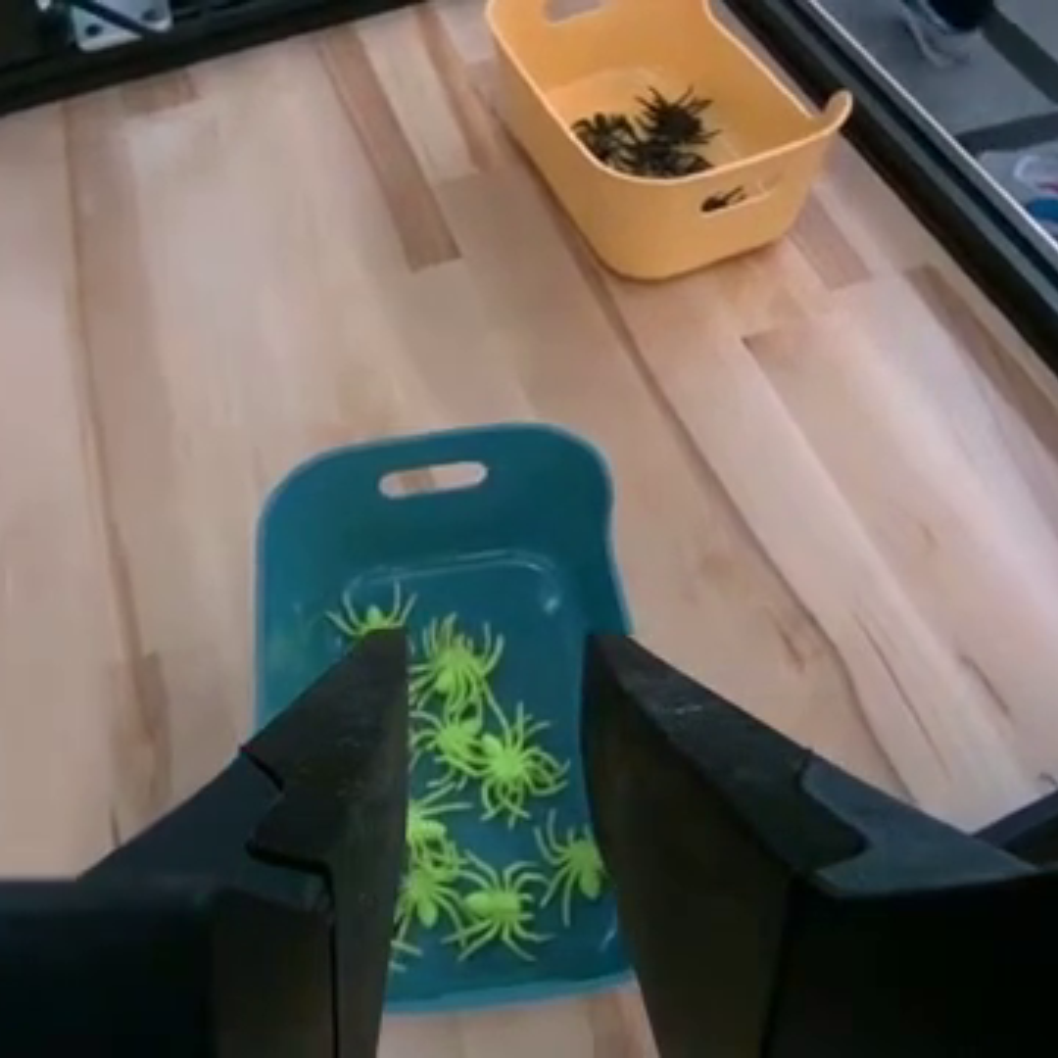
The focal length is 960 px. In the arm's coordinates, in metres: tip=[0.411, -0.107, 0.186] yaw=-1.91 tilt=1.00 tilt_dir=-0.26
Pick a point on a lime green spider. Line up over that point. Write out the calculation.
Lime green spider: pixel (568, 850)
Where the gripper would land: (549, 988)
Error right in the image ≈ 0.007 m
Error up in the image ≈ 0.036 m
Image right, in the arm's axes = (cos(yaw), sin(yaw)) = (cos(-1.91), sin(-1.91)) = (-0.333, -0.943)
Image up, in the arm's axes = (-sin(yaw), cos(yaw)) = (0.943, -0.333)
Move = error right * image right + error up * image up = 0.007 * (-0.333, -0.943) + 0.036 * (0.943, -0.333) = (0.032, -0.019) m
New position = tip + move = (0.411, -0.107) + (0.032, -0.019) = (0.443, -0.126) m
Length of the move = sqrt(0.032^2 + (-0.019)^2) = 0.037 m
Already lined up (within 0.02 m)? 0.037 >= 0.02, so no
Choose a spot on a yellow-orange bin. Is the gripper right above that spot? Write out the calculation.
Yellow-orange bin: pixel (583, 60)
Where the gripper would land: (549, 988)
Error right in the image ≈ 0.046 m
Error up in the image ≈ 0.393 m
Image right, in the arm's axes = (cos(yaw), sin(yaw)) = (cos(-1.91), sin(-1.91)) = (-0.333, -0.943)
Image up, in the arm's axes = (-sin(yaw), cos(yaw)) = (0.943, -0.333)
Move = error right * image right + error up * image up = 0.046 * (-0.333, -0.943) + 0.393 * (0.943, -0.333) = (0.355, -0.174) m
New position = tip + move = (0.411, -0.107) + (0.355, -0.174) = (0.766, -0.281) m
Length of the move = sqrt(0.355^2 + (-0.174)^2) = 0.395 m
Lined up (within 0.02 m)? 0.395 >= 0.02, so no
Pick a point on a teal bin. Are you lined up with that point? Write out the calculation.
Teal bin: pixel (492, 548)
Where the gripper would land: (549, 988)
Error right in the image ≈ -0.010 m
Error up in the image ≈ 0.134 m
Image right, in the arm's axes = (cos(yaw), sin(yaw)) = (cos(-1.91), sin(-1.91)) = (-0.333, -0.943)
Image up, in the arm's axes = (-sin(yaw), cos(yaw)) = (0.943, -0.333)
Move = error right * image right + error up * image up = -0.010 * (-0.333, -0.943) + 0.134 * (0.943, -0.333) = (0.130, -0.035) m
New position = tip + move = (0.411, -0.107) + (0.130, -0.035) = (0.541, -0.142) m
Length of the move = sqrt(0.130^2 + (-0.035)^2) = 0.135 m
Lined up (within 0.02 m)? 0.135 >= 0.02, so no
